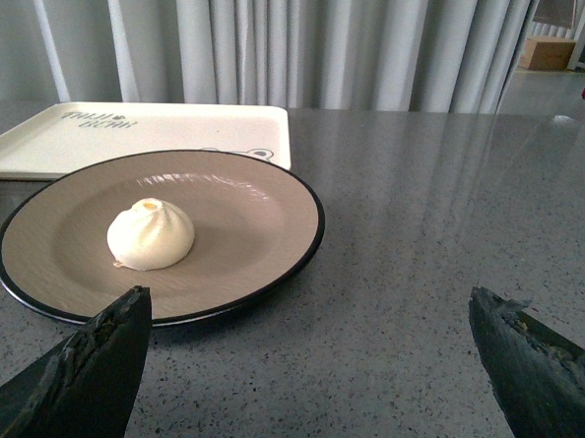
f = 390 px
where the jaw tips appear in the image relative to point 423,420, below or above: above
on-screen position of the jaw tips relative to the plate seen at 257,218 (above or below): below
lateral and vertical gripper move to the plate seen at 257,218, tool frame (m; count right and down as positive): [-0.019, 0.097]
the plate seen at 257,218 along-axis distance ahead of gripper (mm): 200
